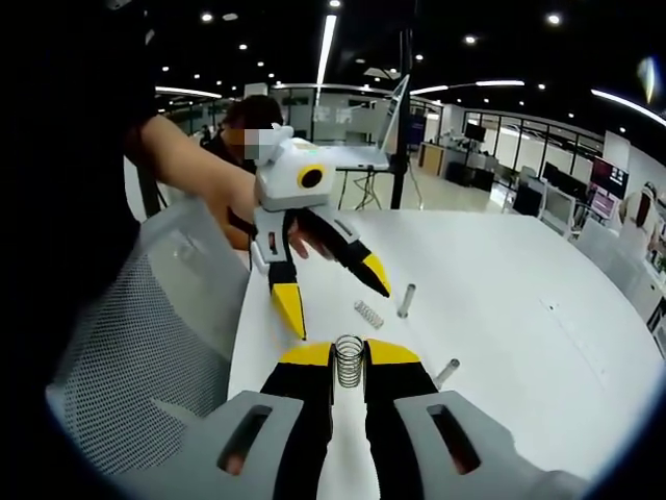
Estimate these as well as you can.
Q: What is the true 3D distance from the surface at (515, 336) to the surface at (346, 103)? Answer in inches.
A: Around 235.3 inches, point to point.
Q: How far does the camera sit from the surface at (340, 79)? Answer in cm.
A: The depth is 450.0 centimeters.
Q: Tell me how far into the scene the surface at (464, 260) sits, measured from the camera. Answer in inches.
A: It's roughly 17.5 inches from the lens.
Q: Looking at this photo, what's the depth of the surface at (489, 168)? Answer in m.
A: Its depth is about 4.419 meters.
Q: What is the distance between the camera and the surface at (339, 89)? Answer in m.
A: Estimated at 4.656 meters.
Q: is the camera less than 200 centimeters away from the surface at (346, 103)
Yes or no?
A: no
